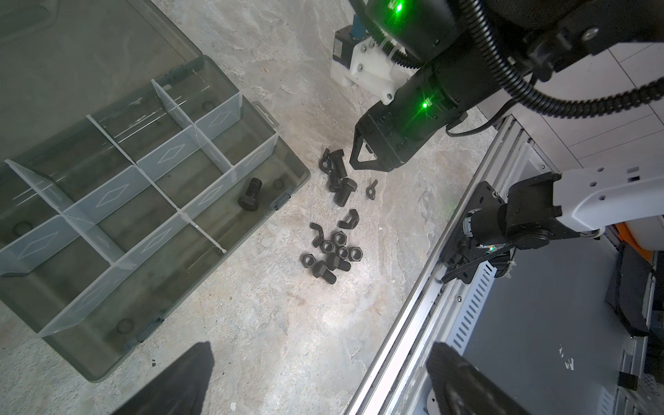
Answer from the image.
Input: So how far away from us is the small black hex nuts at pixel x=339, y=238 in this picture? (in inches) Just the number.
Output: 14.1
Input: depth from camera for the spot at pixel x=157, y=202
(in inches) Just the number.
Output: 11.3
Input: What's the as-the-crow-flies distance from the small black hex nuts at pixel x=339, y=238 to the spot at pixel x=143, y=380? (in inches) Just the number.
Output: 11.1
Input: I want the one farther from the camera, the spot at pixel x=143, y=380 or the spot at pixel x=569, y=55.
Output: spot at pixel x=143, y=380
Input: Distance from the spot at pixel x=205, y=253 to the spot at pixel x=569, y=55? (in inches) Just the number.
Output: 14.2
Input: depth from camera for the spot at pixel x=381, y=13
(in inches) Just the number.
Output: 6.2
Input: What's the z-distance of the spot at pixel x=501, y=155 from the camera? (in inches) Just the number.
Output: 20.4
